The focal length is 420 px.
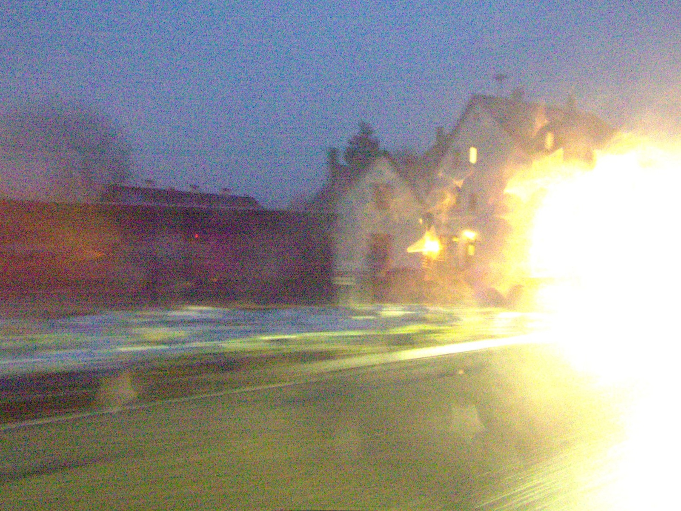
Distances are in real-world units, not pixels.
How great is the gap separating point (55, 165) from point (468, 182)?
1254 inches

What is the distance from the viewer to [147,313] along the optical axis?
34.3 ft

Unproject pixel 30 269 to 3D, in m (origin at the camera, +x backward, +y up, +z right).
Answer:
(-23.43, -0.77, -17.77)

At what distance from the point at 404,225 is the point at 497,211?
32.7 feet

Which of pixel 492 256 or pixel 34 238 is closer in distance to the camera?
pixel 34 238

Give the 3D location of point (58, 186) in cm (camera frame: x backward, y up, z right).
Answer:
(-2939, 475, -2014)

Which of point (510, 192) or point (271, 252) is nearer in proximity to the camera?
point (271, 252)

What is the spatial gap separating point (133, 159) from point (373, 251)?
756 inches

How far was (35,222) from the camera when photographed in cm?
2340

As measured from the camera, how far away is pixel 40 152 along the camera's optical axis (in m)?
28.3

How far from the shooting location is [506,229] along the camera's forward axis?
32327 mm

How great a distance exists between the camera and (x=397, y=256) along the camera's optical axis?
27494 mm

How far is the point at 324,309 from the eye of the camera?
1203 cm

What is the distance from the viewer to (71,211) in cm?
2172

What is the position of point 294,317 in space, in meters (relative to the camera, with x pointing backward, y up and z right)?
(-10.52, -1.49, -1.16)

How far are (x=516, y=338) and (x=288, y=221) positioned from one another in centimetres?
1875

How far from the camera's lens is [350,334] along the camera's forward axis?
7.67 m

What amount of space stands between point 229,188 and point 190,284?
797 inches

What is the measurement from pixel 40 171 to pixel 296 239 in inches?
737

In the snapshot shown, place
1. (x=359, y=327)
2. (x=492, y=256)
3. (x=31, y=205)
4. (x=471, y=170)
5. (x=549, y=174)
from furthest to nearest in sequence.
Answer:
(x=471, y=170)
(x=492, y=256)
(x=549, y=174)
(x=31, y=205)
(x=359, y=327)

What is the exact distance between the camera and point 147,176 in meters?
36.9

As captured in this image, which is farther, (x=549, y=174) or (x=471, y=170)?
(x=471, y=170)

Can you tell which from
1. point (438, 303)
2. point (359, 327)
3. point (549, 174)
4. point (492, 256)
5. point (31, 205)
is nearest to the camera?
point (359, 327)
